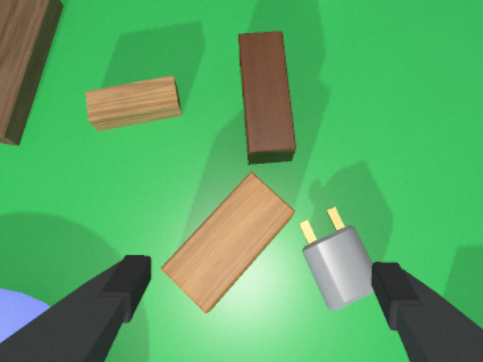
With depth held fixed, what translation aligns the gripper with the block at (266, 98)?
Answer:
Right by 0.1 centimetres, then up by 2.5 centimetres.
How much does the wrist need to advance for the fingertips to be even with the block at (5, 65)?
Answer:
24.0 centimetres.
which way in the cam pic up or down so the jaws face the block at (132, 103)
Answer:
Up.
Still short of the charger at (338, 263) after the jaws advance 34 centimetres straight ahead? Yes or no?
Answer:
No.
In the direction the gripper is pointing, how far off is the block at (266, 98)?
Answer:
22.1 centimetres.
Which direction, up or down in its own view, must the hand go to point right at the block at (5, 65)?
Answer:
Up.
